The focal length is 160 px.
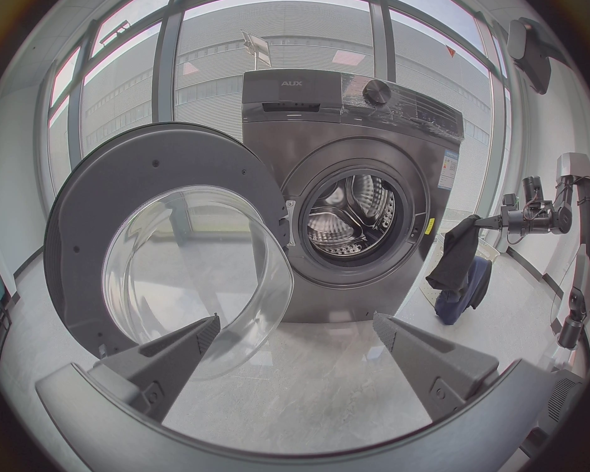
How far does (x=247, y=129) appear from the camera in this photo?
1.022 ft

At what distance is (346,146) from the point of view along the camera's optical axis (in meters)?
0.333

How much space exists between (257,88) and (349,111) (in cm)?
19.8

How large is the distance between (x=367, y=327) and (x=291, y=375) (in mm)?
378

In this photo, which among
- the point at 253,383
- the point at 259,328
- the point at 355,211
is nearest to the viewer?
the point at 259,328

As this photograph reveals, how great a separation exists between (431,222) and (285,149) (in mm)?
470

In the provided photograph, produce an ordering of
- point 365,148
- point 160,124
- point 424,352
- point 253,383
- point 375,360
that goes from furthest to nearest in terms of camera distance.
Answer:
point 375,360 > point 253,383 > point 365,148 > point 160,124 > point 424,352

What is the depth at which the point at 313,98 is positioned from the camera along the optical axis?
0.888ft

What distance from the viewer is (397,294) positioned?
22.03 inches

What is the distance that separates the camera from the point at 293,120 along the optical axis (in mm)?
302

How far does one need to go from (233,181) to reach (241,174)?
0.019 meters

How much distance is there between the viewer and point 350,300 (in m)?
0.565

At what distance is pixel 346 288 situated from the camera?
53.4 cm

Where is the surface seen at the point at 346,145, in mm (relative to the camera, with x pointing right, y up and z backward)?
(116, 204, -331)

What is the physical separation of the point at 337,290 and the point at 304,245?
21.2 cm

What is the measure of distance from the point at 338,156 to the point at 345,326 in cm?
65.8

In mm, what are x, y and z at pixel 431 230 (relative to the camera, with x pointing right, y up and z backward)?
(432, 19, -422)

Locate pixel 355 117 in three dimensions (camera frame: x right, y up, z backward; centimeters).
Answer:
(13.1, 25.5, -29.2)

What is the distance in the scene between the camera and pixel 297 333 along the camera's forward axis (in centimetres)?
61.1

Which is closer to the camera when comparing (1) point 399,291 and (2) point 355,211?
(1) point 399,291

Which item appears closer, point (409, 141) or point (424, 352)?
point (424, 352)

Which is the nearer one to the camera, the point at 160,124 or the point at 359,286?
the point at 160,124

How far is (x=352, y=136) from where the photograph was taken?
0.317m
